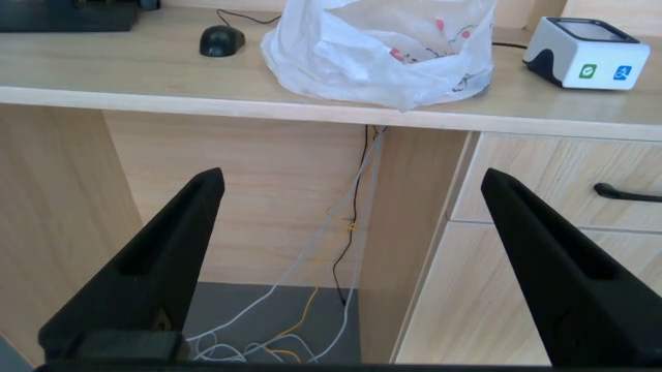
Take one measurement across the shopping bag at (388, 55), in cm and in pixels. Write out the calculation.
Actual span ~ 27.2 cm
Opposite edges: (263, 55), (491, 55)
Span in pixels = 491 - 263 = 228 px
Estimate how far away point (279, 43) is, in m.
0.396
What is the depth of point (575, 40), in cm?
42.6
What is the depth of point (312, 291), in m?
1.272
